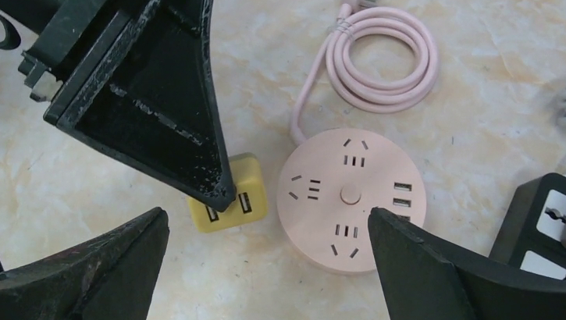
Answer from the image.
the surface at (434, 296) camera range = 90 mm.
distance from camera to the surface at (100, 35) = 128 mm.
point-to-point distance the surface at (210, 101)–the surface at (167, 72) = 21 mm.
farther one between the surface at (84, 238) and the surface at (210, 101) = The surface at (84, 238).
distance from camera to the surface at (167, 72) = 138 mm.
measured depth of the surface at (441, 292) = 86 mm.
